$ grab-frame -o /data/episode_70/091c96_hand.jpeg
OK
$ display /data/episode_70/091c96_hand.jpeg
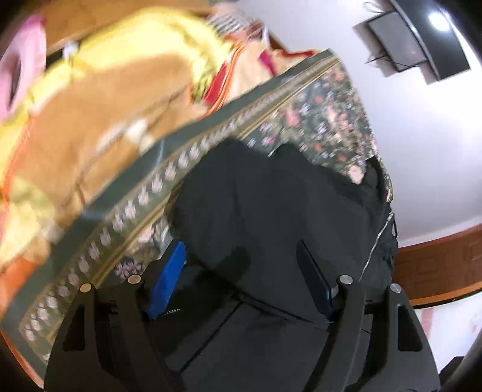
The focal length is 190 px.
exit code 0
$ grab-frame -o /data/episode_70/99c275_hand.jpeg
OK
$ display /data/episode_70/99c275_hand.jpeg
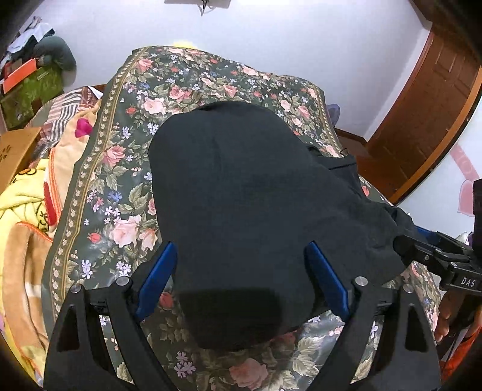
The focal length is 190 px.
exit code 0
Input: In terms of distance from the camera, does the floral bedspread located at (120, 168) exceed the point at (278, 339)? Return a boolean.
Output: True
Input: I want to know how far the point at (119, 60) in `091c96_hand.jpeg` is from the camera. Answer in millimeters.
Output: Looks like 113 millimetres.
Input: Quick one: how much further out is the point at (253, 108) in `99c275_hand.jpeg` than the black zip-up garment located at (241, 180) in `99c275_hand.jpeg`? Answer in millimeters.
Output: Just about 68 millimetres.
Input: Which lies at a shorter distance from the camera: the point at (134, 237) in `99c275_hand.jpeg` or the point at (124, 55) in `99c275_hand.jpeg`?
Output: The point at (134, 237) in `99c275_hand.jpeg`, I think.
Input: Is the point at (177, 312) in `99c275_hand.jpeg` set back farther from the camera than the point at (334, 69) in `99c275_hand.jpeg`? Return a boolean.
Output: False
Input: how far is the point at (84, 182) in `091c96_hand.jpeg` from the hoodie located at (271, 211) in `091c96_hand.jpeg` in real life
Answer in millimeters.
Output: Roughly 178 millimetres in a straight line.
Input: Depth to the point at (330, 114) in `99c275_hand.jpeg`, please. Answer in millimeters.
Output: Looks like 1220 millimetres.
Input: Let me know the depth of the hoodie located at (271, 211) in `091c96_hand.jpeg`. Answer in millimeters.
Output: That's 182 millimetres.
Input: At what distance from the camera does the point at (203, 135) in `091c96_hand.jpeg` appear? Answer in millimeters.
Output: Roughly 213 millimetres from the viewpoint.
